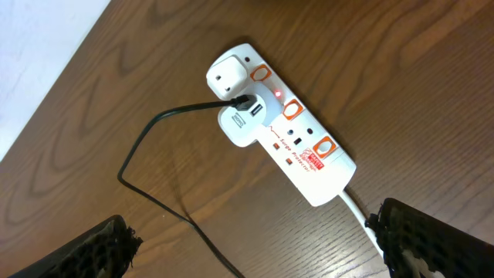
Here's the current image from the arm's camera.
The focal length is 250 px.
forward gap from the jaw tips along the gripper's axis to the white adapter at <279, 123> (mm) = 192
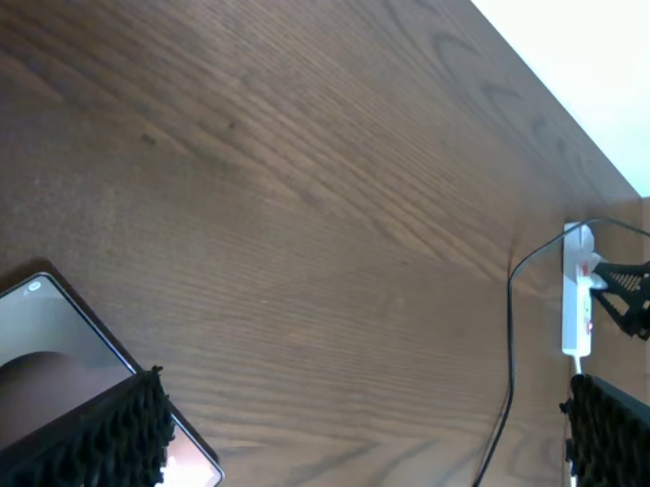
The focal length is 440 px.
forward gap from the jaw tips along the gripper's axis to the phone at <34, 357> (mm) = 103
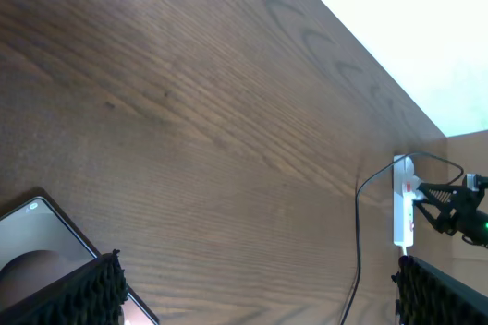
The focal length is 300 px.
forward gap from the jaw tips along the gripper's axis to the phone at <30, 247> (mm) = 101
